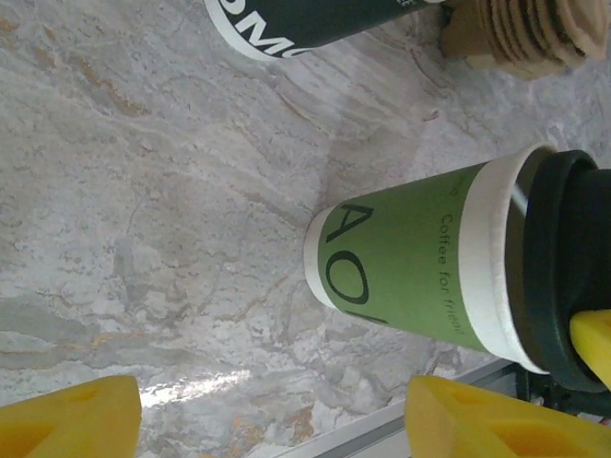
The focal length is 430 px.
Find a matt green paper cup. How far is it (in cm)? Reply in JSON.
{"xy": [408, 258], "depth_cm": 17.0}
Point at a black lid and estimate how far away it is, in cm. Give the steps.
Position in the image: (568, 214)
Edge pixels: (567, 152), (567, 387)
Size in pixels = 387 - 152 = 235 px
Physical size ≈ 8.2 cm
Distance = focal length * physical size / size in pixels = 430 * 8.2 / 235 = 15.0 cm
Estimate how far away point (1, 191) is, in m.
0.149
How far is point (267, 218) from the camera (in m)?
0.220
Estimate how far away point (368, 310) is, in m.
0.203
